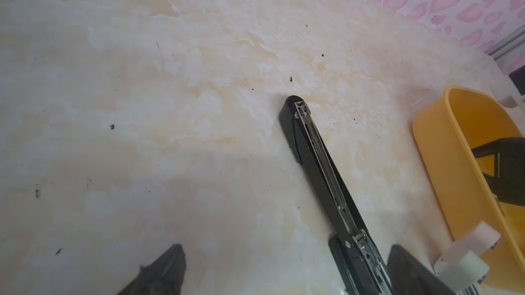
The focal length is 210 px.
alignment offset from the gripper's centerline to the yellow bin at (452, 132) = right by 21.5cm / down by 3.0cm
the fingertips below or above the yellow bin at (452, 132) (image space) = below
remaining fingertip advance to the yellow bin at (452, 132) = 17.8cm
